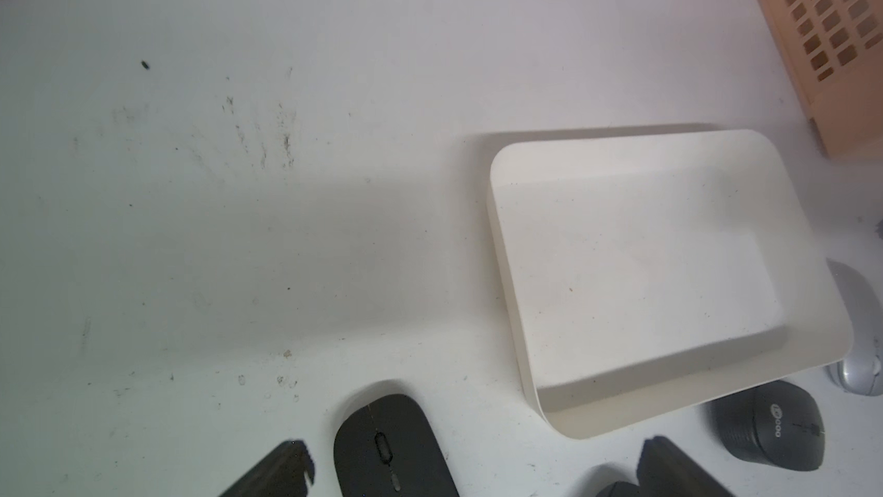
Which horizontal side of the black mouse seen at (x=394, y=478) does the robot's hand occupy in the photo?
Right

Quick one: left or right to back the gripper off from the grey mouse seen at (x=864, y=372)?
Left

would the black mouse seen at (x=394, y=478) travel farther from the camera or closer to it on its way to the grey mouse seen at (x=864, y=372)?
Farther

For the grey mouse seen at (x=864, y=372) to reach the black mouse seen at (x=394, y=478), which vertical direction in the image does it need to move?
Down

